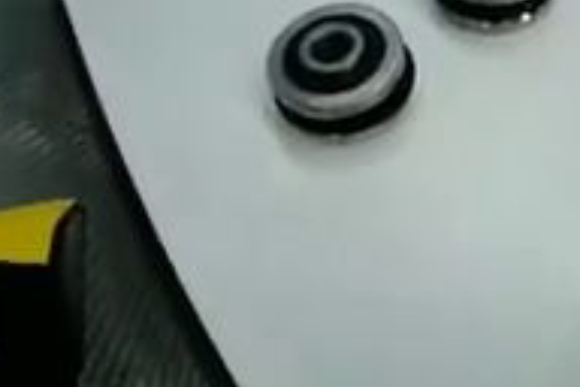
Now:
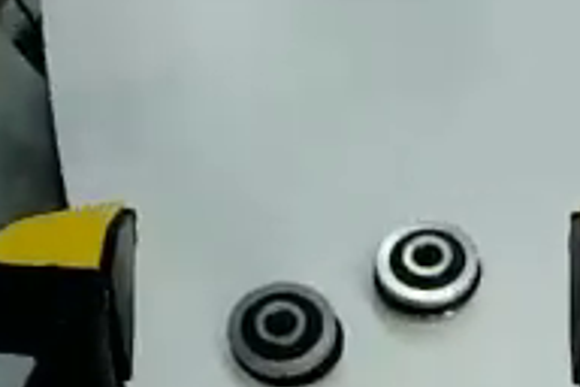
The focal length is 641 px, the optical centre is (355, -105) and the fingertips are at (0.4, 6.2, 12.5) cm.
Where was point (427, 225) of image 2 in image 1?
out of view
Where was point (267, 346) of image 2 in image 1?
[317, 78]
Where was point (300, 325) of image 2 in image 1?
[356, 47]
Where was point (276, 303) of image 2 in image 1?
[324, 27]
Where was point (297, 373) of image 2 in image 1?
[354, 112]
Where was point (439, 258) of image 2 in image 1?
out of view
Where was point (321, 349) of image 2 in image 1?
[384, 77]
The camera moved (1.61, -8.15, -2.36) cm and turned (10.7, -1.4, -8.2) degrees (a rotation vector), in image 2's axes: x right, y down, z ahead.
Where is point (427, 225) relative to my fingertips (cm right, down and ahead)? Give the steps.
Match in image 1: out of view, so can't triangulate
Estimated depth ≈ 24.4 cm
Right of the camera ≈ 3.0 cm
Down from the camera ≈ 13.9 cm
From the fingertips = (right, down, depth) − fingertips = (3.0, 13.9, 24.4) − (0.4, 6.2, 12.5) = (2.6, 7.7, 11.9) cm
Between the fingers? no
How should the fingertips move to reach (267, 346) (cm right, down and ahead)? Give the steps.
Match in image 1: (317, 78)
Lens distortion: too large to triangulate
Estimated depth ≈ 19.5 cm
Right of the camera ≈ -3.3 cm
Down from the camera ≈ 16.8 cm
From the fingertips = (right, down, depth) − fingertips = (-3.3, 16.8, 19.5) − (0.4, 6.2, 12.5) = (-3.7, 10.6, 7.0) cm
Between the fingers? no
